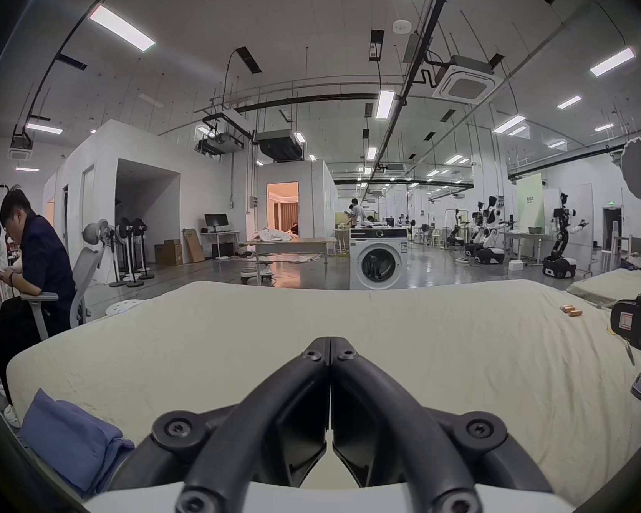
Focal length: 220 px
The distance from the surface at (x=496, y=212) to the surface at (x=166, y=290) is 6.5m.
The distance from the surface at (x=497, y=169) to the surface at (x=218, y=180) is 9.1m.
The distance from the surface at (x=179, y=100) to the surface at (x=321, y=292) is 8.1m.
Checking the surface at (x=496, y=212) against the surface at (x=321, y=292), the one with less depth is the surface at (x=321, y=292).
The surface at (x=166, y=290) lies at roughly 2.8m from the camera.
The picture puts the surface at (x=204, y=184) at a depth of 5.6m.
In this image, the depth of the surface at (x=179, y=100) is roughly 5.0m.
